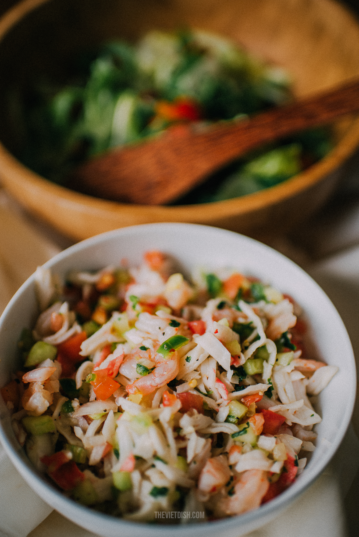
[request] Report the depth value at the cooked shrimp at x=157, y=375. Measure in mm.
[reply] 248
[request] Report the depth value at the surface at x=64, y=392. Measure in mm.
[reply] 261
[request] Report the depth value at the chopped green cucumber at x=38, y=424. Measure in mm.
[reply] 243
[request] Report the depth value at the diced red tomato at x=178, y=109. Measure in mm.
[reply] 430
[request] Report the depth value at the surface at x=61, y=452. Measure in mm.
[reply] 241
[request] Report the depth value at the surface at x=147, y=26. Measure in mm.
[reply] 495
